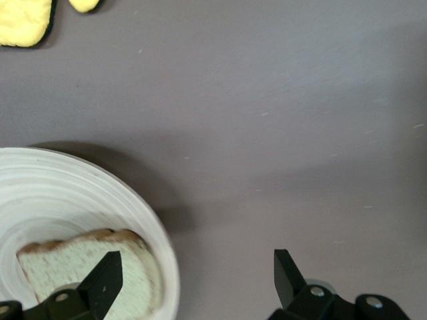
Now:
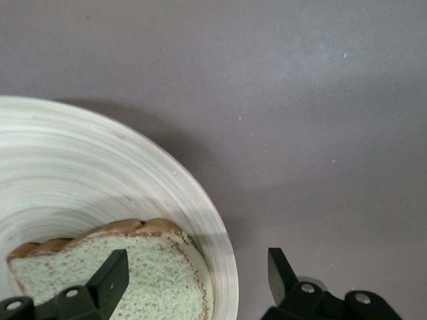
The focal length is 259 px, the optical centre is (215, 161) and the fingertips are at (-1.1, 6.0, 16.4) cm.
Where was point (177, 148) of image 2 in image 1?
[140, 183]
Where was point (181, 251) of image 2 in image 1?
[136, 253]
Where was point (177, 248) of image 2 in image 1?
[133, 251]
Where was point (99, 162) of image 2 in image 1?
[81, 189]
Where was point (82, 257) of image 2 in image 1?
[69, 254]
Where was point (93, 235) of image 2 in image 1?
[77, 239]
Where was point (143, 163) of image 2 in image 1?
[111, 191]
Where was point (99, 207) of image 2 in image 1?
[82, 219]
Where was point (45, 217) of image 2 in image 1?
[44, 225]
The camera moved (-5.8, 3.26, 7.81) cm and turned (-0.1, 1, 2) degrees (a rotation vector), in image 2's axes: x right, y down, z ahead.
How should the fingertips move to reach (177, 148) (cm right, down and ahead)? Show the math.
Same point in image 1: (140, 183)
Lens distortion: small
Without the rotation = (140, 183) rotated by (0.1, -1, -2) degrees = (136, 185)
Parallax in x = 136 - 177 = -41 px
Pixels from centre = 136 - 215 = -79 px
Depth = (focal length * move right - pixels from centre * move ahead) / parallax = (259 * (-5.8) - (-79) * 7.81) / (-41) = (-1502.2 - (-616.99)) / (-41) = -885.21 / (-41) = 21.6 cm
Right of the camera = (x - centre x) * depth / focal length = (177 - 215) * 21.6 / 259 = -3.2 cm
Down from the camera = (y - centre y) * depth / focal length = (148 - 161) * 21.6 / 259 = -1.1 cm
From the fingertips = (right, down, depth) - fingertips = (-3.2, -1.1, 21.6) - (-1.1, 6.0, 16.4) = (-2.1, -7.1, 5.2) cm
Between the fingers? no
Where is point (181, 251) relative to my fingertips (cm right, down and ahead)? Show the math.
Same point in image 1: (136, 253)
Lens distortion: small
Without the rotation = (136, 253) rotated by (0.1, -1, -2) degrees = (134, 256)
Parallax in x = 134 - 181 = -47 px
Pixels from centre = 134 - 215 = -81 px
Depth = (focal length * move right - pixels from centre * move ahead) / parallax = (259 * (-5.8) - (-81) * 7.81) / (-47) = (-1502.2 - (-632.61)) / (-47) = -869.59 / (-47) = 18.5 cm
Right of the camera = (x - centre x) * depth / focal length = (181 - 215) * 18.5 / 259 = -2.4 cm
Down from the camera = (y - centre y) * depth / focal length = (251 - 161) * 18.5 / 259 = 6.4 cm
From the fingertips = (right, down, depth) - fingertips = (-2.4, 6.4, 18.5) - (-1.1, 6.0, 16.4) = (-1.3, 0.4, 2.1) cm
Between the fingers? no
